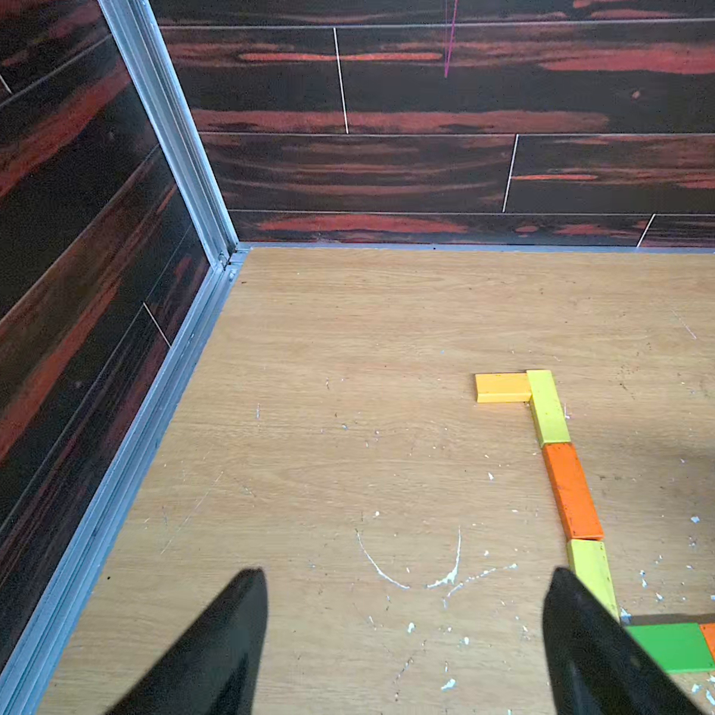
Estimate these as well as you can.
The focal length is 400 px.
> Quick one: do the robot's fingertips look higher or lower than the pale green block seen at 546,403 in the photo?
In the photo, the robot's fingertips appear lower than the pale green block seen at 546,403.
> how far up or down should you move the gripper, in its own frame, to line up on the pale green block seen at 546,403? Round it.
It's 15cm down.
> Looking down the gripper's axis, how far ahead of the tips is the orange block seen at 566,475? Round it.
I'd say 24cm.
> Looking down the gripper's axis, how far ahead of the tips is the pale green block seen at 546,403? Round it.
I'd say 31cm.
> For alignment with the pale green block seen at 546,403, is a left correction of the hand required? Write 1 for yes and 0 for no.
0
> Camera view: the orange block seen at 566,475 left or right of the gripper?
Should be right.
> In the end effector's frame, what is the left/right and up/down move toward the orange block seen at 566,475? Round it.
Move 17cm right and 18cm down.
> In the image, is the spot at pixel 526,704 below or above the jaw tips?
The spot at pixel 526,704 appears below the jaw tips in the image.
